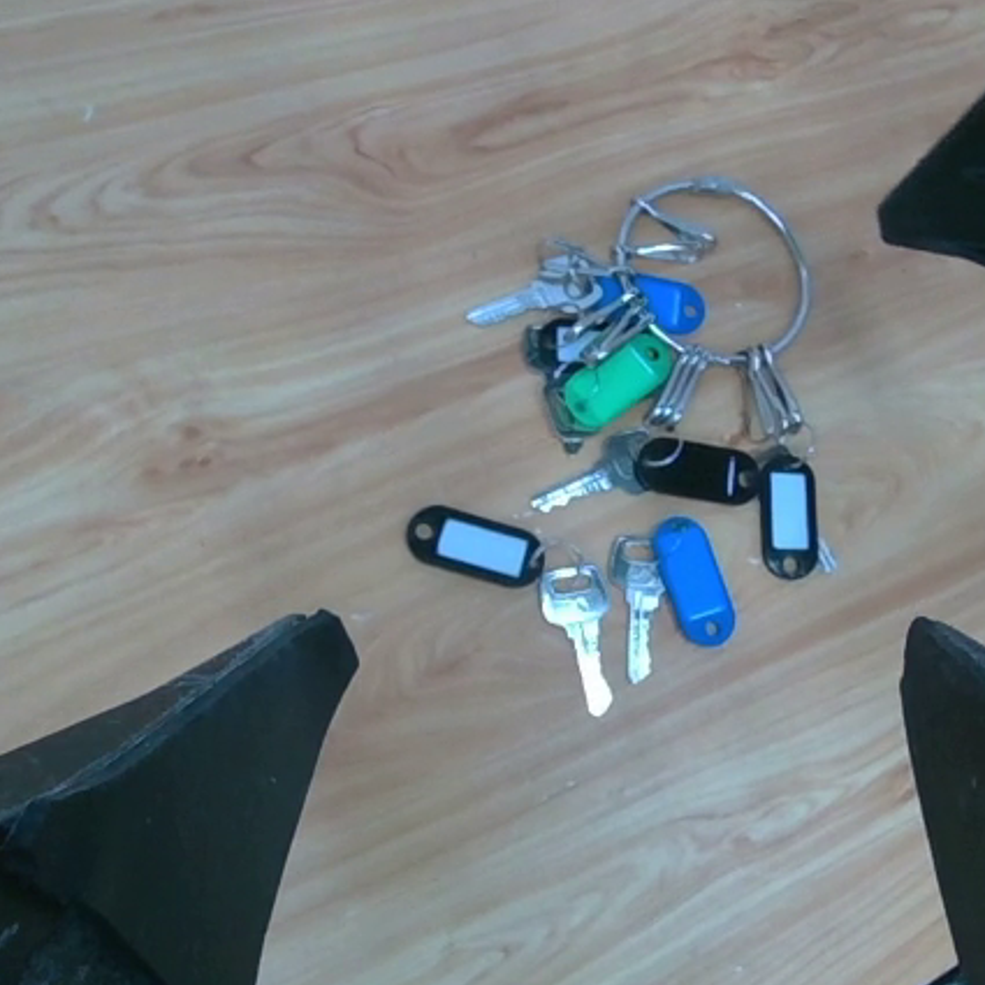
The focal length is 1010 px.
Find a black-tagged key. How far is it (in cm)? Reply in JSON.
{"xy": [462, 543], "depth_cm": 34.7}
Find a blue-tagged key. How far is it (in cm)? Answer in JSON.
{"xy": [687, 566], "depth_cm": 36.3}
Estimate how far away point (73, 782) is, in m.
0.084
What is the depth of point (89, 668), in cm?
31.0
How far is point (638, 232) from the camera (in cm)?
40.4
